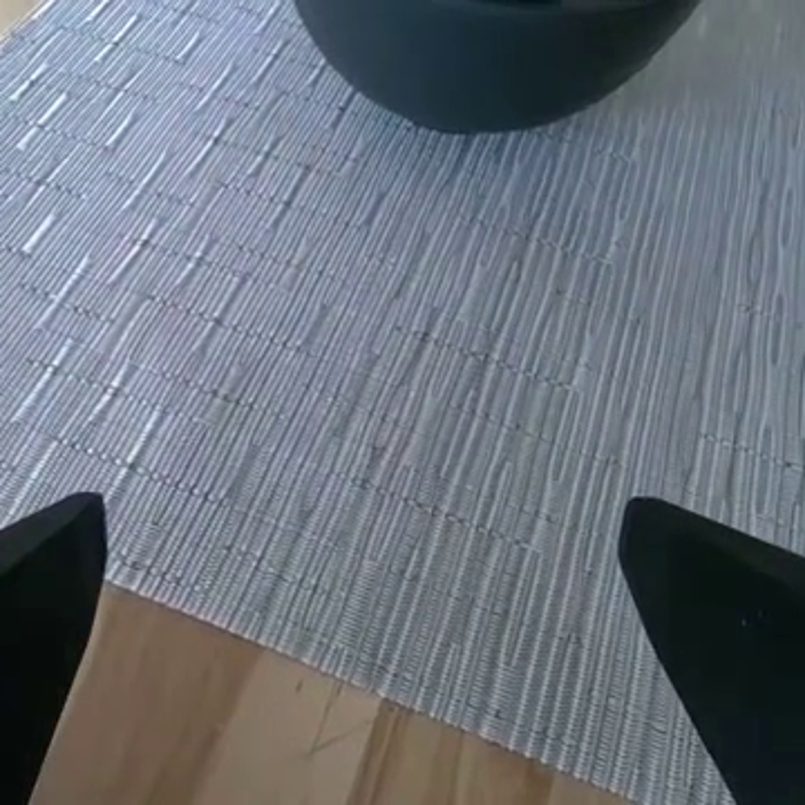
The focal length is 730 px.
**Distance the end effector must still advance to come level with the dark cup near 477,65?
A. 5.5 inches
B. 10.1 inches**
A.

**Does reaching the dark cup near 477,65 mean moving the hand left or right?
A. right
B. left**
A.

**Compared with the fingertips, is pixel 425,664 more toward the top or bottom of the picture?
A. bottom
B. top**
A.

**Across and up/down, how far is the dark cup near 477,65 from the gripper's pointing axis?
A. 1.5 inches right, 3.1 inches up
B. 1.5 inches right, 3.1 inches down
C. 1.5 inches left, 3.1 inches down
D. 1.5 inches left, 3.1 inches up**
A.

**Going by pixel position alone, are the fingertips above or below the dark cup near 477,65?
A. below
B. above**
A.

